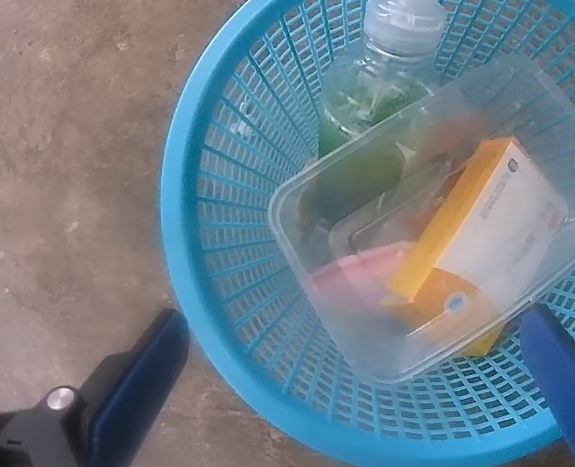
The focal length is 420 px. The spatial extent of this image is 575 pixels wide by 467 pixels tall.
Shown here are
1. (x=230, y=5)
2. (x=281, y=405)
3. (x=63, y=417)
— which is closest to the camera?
(x=63, y=417)

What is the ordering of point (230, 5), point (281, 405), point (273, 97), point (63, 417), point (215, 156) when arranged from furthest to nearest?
1. point (230, 5)
2. point (273, 97)
3. point (215, 156)
4. point (281, 405)
5. point (63, 417)

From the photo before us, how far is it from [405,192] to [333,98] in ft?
0.222

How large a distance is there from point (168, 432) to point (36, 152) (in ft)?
1.036

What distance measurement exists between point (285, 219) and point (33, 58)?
0.411m

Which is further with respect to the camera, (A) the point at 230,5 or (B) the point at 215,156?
(A) the point at 230,5

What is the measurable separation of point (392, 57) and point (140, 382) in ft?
0.523

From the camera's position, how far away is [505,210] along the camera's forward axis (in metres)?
0.195

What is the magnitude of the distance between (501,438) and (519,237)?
0.348 feet

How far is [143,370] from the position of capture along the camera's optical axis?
0.329 ft

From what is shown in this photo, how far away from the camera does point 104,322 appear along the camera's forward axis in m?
0.373

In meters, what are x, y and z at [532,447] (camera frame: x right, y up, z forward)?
(0.098, -0.093, 0.135)

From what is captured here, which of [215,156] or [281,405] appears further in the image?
[215,156]

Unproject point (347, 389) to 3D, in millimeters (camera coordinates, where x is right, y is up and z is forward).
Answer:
(26, -73, 184)

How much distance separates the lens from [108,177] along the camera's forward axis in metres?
0.372

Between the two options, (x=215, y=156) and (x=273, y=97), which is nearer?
(x=215, y=156)

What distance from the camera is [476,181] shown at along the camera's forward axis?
0.203 meters

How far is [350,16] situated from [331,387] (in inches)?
7.12

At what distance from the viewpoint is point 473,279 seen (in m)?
0.196

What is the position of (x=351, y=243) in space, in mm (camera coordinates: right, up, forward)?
(36, -6, 231)

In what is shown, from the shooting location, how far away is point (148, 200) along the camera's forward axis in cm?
36.7

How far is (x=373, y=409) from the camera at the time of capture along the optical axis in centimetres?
17.2

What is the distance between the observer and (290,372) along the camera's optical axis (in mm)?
169
